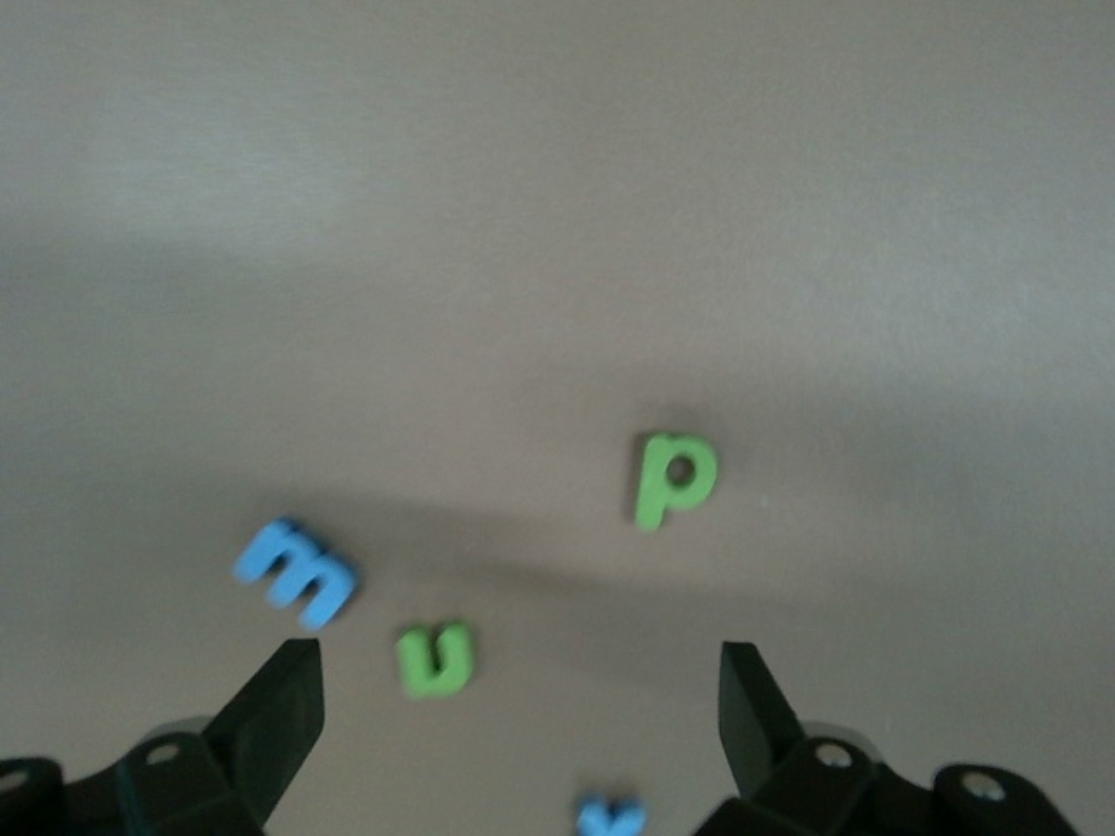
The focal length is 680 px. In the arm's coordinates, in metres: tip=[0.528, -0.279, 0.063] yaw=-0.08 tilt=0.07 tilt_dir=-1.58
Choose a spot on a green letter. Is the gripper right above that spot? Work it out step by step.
Green letter: at (664, 492)
Spot straight below the gripper: (532, 570)
Gap right in the picture ≈ 0.045 m
Gap up in the picture ≈ 0.030 m
Picture right, in the arm's axes = (cos(yaw), sin(yaw)) = (cos(-0.08), sin(-0.08)) = (0.997, -0.080)
Picture up, in the arm's axes = (-sin(yaw), cos(yaw)) = (0.080, 0.997)
Move = gap right × picture right + gap up × picture up = 0.045 × (0.997, -0.080) + 0.030 × (0.080, 0.997) = (0.047, 0.026) m
Goal = tip + move = (0.528, -0.279) + (0.047, 0.026) = (0.575, -0.253) m
Length of the move = √(0.047² + 0.026²) = 0.054 m
Lined up (within 0.02 m)? 0.054 ≥ 0.02, so no
